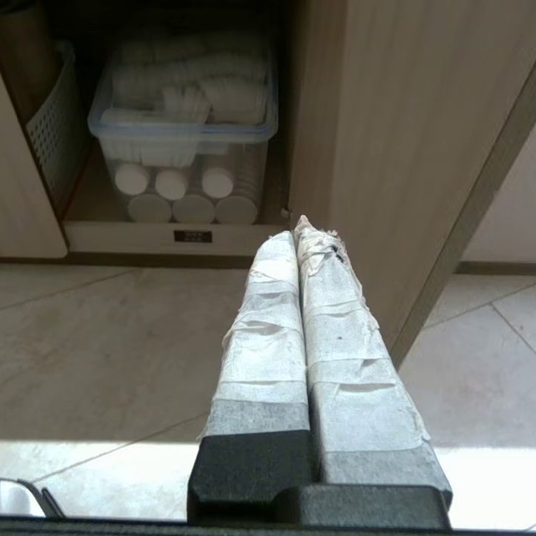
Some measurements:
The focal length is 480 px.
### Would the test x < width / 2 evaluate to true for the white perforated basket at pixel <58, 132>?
Yes.

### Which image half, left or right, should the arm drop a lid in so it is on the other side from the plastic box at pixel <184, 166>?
Right.

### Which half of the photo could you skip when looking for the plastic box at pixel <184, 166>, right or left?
Right.

